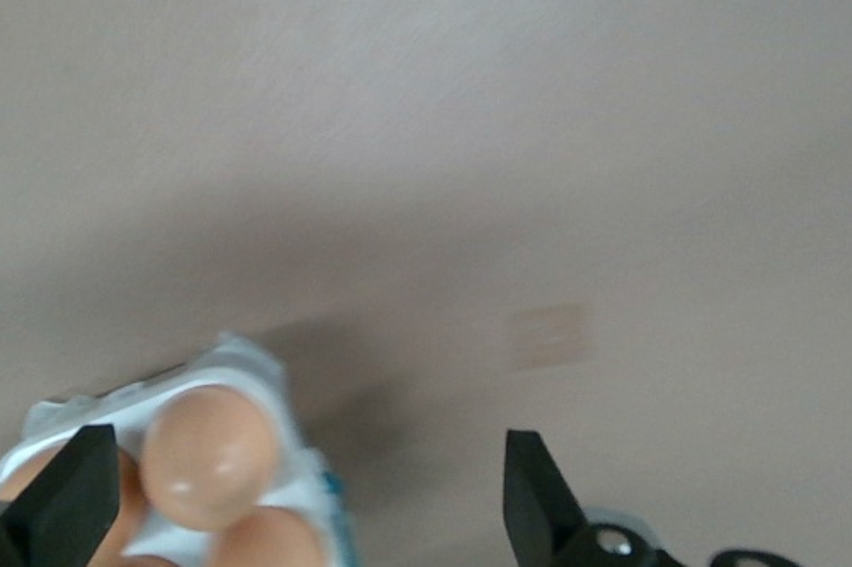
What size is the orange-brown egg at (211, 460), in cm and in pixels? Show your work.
Physical span: about 4.0 cm
Edge pixels: (155, 416), (260, 498)
Apparent span = sqrt((260 - 155)^2 + (498 - 416)^2) = 133 px
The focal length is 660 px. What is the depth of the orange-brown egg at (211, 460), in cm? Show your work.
Distance from the camera = focal length * physical span / apparent span = 660 * 4.0 / 133 = 19.8 cm
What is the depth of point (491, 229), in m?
0.247
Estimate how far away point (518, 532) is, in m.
0.133
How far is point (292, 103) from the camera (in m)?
0.240
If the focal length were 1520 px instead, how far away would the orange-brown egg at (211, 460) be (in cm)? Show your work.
Distance from the camera = focal length * physical span / apparent span = 1520 * 4.0 / 133 = 45.7 cm
